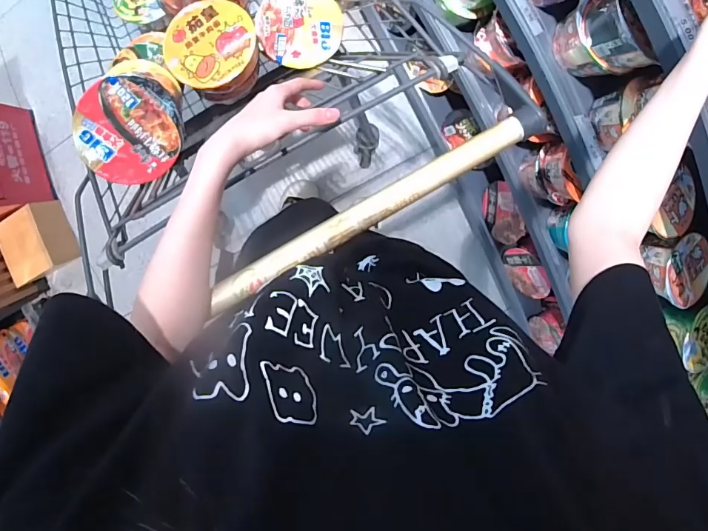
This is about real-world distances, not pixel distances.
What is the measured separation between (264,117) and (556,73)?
1.675 feet

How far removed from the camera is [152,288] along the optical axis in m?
0.357

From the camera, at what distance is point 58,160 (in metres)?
1.175

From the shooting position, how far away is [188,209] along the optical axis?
37.4 centimetres

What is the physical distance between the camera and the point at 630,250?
1.100 ft

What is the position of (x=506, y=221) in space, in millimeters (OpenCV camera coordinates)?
(414, -116, 1186)

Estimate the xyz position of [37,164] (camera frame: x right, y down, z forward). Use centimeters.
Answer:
(-97.1, -28.9, 112.4)

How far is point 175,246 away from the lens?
36.7cm

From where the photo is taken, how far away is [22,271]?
3.391 ft

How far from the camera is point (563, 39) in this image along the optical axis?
0.612m

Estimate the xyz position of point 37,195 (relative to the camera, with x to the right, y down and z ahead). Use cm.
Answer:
(-94.5, -19.0, 110.8)

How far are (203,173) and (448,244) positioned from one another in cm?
109.1

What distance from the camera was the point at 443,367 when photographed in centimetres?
29.1

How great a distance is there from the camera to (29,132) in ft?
3.594
